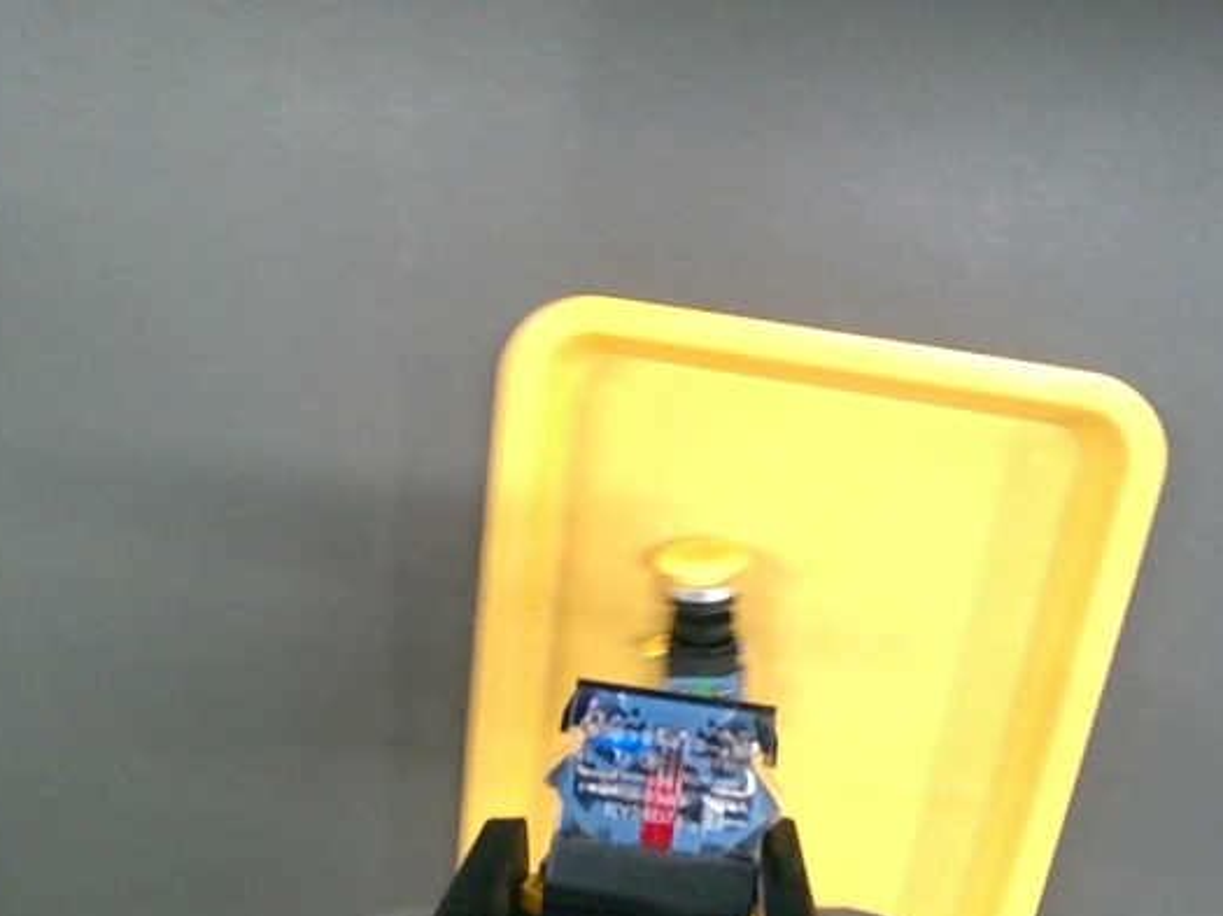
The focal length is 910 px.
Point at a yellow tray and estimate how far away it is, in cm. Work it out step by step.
Pixel: (939, 506)
Edges: (481, 582), (1100, 685)
Apparent span = √((1100 - 481)² + (685 - 582)²) = 628 px
Real span ≈ 26.5 cm
Distance from the camera = focal length · real span / apparent span = 910 · 26.5 / 628 = 38.4 cm
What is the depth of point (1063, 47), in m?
0.34
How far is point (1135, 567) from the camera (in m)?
0.36
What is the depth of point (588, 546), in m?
0.41
